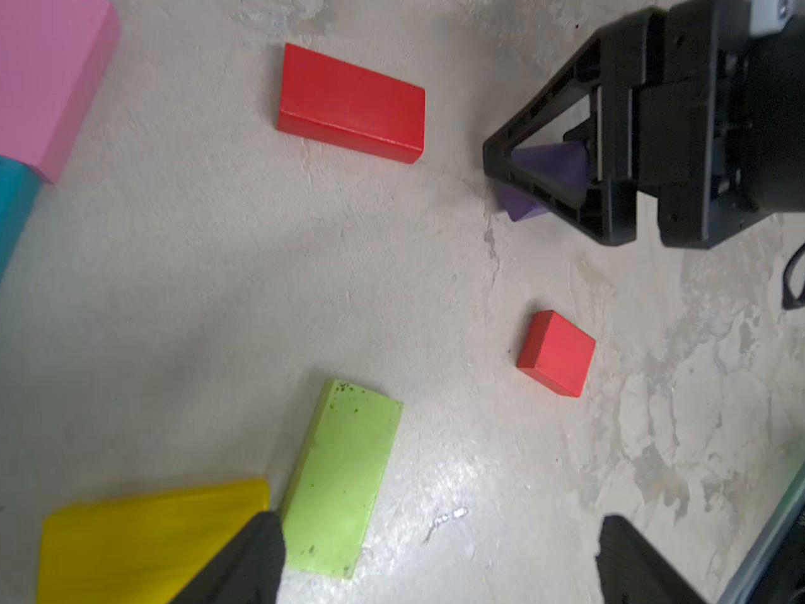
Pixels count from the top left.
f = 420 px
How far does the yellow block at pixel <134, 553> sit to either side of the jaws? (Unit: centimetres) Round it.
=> Left: 9 cm
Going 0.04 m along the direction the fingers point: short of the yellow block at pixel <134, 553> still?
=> No
